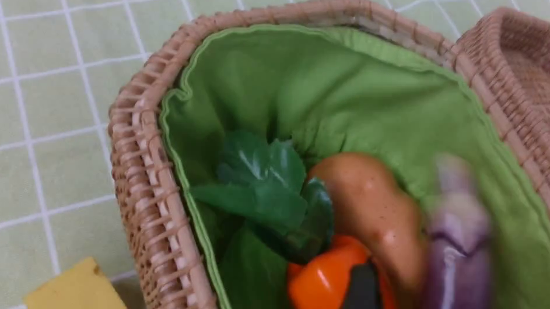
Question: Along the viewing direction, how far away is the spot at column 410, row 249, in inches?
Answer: 10.0 inches

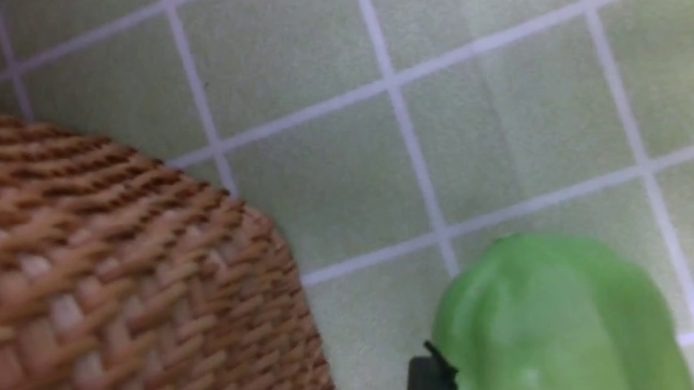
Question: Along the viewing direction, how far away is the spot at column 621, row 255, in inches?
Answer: 6.4 inches

